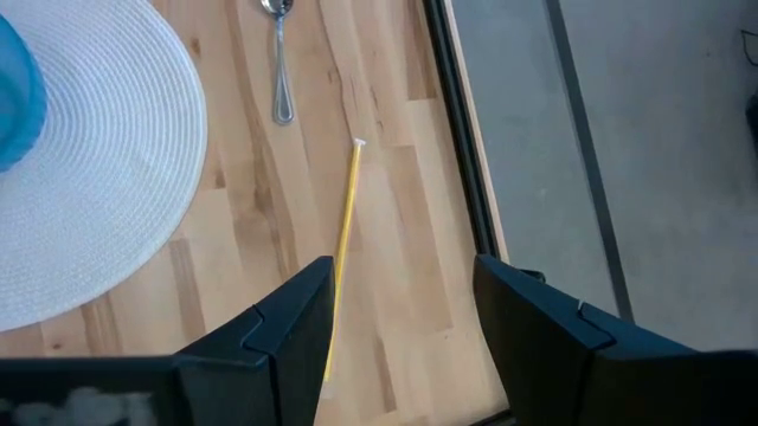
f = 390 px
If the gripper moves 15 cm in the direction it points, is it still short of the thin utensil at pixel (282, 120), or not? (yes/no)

Yes.

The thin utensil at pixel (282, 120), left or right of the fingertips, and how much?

Left: 4.5 in.

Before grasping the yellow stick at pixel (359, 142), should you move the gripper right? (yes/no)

No.

